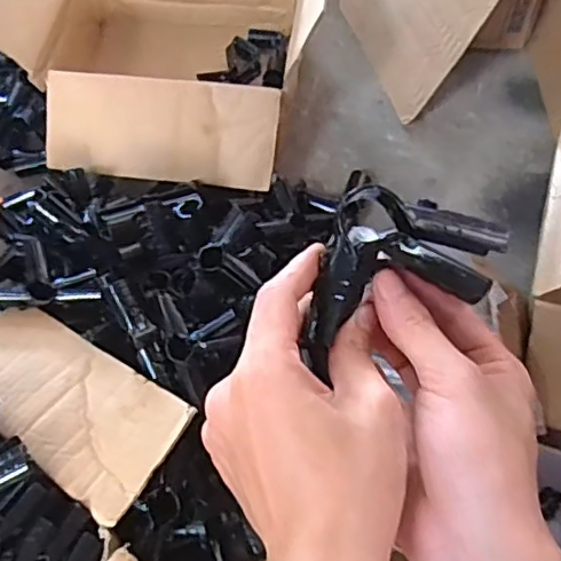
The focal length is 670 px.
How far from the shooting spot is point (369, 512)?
10.56 inches

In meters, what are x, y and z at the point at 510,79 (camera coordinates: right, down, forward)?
(0.360, -0.317, 1.080)

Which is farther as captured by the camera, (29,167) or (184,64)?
(184,64)

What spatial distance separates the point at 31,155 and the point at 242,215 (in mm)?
403

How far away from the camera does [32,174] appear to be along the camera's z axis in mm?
979

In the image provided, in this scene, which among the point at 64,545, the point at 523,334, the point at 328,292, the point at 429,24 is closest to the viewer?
the point at 328,292

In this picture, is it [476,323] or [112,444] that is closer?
[476,323]

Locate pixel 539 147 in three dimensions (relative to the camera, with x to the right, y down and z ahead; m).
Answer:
(0.374, -0.194, 0.998)

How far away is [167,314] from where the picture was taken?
0.721 meters

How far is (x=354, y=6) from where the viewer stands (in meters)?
1.132

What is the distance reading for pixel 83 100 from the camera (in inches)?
33.34

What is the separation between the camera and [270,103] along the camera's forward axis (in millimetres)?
873

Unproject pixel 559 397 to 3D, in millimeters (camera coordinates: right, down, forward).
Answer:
(292, 123, 729)

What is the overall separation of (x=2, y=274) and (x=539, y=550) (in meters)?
0.759

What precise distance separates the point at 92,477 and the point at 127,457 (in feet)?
0.125

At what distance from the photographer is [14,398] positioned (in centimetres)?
66.4

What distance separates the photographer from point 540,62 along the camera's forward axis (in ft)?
3.419

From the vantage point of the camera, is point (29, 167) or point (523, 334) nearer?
point (523, 334)

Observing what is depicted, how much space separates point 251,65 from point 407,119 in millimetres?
261

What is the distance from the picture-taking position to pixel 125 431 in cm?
66.0

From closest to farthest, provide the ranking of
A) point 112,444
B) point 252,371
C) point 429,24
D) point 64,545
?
point 252,371, point 64,545, point 112,444, point 429,24

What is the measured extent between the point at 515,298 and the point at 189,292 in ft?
1.143

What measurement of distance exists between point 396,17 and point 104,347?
0.677 metres
